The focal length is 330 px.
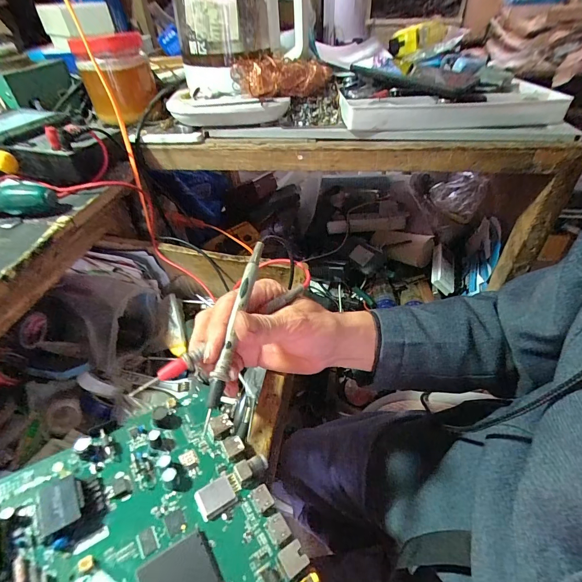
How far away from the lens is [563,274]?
0.889 feet

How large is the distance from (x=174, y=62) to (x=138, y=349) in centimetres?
46.5

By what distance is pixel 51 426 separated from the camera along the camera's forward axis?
354mm

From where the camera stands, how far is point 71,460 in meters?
0.24

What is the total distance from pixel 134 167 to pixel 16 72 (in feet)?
0.73

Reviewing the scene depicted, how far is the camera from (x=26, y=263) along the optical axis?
0.31 meters

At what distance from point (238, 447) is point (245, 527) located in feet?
0.17

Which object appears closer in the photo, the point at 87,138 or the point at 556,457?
the point at 556,457

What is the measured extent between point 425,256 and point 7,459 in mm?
721

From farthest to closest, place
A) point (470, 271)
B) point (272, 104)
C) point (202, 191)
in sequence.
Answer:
point (202, 191), point (470, 271), point (272, 104)

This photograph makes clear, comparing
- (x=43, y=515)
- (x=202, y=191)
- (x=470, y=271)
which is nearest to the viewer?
(x=43, y=515)

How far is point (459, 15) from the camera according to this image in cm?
215.3

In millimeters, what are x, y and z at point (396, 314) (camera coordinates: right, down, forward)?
(105, 23, 331)

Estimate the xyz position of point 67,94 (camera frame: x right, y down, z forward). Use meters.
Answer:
(-0.353, -0.310, 0.527)

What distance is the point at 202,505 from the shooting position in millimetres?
228

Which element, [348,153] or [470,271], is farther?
[470,271]

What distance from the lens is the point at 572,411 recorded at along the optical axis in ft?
0.68

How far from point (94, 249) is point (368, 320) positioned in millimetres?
365

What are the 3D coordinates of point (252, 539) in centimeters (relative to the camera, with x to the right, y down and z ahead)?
(-2.5, 16.4, 22.1)

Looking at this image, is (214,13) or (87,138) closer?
(87,138)

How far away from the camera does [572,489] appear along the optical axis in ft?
0.66

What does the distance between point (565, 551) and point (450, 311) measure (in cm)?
20.0

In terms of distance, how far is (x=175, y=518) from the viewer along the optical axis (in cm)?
22.4
